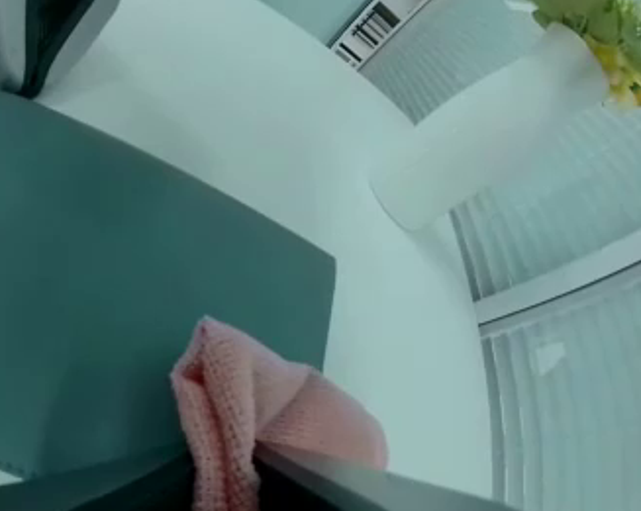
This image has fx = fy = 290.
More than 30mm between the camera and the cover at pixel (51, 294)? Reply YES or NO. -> YES
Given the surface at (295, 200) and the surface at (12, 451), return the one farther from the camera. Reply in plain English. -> My answer is the surface at (295, 200).
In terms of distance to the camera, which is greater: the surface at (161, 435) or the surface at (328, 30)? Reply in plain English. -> The surface at (328, 30) is the farther one.
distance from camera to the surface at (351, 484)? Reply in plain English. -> Estimated at 67mm.
